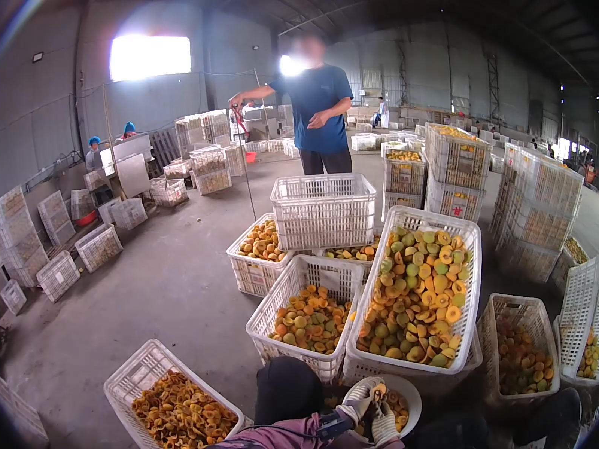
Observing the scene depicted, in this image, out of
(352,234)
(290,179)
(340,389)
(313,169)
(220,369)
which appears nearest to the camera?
(340,389)

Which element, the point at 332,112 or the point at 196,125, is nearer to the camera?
the point at 332,112

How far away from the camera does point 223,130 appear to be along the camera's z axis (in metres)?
4.311

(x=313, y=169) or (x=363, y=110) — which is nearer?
(x=313, y=169)

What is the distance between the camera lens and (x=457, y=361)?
449mm

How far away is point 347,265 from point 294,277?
0.903ft

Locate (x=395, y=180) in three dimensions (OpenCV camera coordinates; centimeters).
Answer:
(75.6, -35.2, 168.7)

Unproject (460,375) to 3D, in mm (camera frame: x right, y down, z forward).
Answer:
(570, 535, 528)

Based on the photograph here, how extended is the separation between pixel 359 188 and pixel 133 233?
2606 mm

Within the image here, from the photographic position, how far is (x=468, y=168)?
99.6cm

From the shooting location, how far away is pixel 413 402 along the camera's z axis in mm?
504

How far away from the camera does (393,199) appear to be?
70.67 inches

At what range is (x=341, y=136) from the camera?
145.6cm

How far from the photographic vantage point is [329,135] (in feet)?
4.680

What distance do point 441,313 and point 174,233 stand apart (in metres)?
2.355

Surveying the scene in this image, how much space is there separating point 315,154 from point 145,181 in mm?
2835

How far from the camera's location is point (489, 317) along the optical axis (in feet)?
2.157

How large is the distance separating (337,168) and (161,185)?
284.8cm

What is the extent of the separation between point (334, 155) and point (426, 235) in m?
0.950

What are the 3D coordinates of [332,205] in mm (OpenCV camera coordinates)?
(157, -91, 1079)

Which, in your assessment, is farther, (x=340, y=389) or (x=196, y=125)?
(x=196, y=125)

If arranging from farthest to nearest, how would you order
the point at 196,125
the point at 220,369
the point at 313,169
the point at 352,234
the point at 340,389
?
the point at 196,125 → the point at 313,169 → the point at 352,234 → the point at 220,369 → the point at 340,389

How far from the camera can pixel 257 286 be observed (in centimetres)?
126.9
